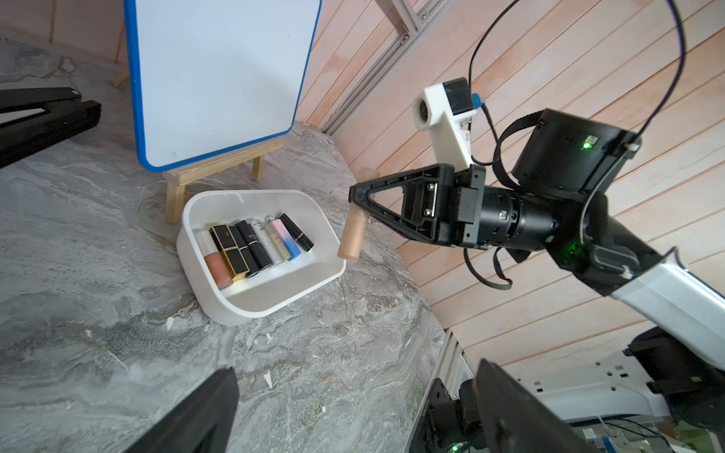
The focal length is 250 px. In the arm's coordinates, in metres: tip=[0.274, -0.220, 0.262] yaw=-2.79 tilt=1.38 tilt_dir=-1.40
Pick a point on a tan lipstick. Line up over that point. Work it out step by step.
Tan lipstick: pixel (352, 235)
Going straight down, the gripper lands: below the image
Offset right in the image: about 0.034 m
Offset up in the image: about 0.129 m
Image right, in the arm's axes = (cos(yaw), sin(yaw)) = (cos(-2.79), sin(-2.79)) = (-0.939, -0.344)
Image up, in the arm's axes = (-sin(yaw), cos(yaw)) = (0.344, -0.939)
Move = offset right * image right + offset up * image up = 0.034 * (-0.939, -0.344) + 0.129 * (0.344, -0.939) = (0.012, -0.133) m
Goal = tip + move = (0.274, -0.220) + (0.012, -0.133) = (0.286, -0.353) m
Length of the move = sqrt(0.012^2 + (-0.133)^2) = 0.134 m
Lined up before moving (within 0.02 m)? 0.134 >= 0.02, so no
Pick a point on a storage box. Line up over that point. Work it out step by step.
Storage box: pixel (272, 305)
Going straight down, the gripper lands: below the image
Offset right in the image: about 0.035 m
Offset up in the image: about 0.130 m
Image right, in the arm's axes = (cos(yaw), sin(yaw)) = (cos(-2.79), sin(-2.79)) = (-0.939, -0.344)
Image up, in the arm's axes = (-sin(yaw), cos(yaw)) = (0.344, -0.939)
Move = offset right * image right + offset up * image up = 0.035 * (-0.939, -0.344) + 0.130 * (0.344, -0.939) = (0.012, -0.134) m
Goal = tip + move = (0.274, -0.220) + (0.012, -0.134) = (0.286, -0.354) m
Length of the move = sqrt(0.012^2 + (-0.134)^2) = 0.135 m
Lined up before moving (within 0.02 m)? 0.135 >= 0.02, so no
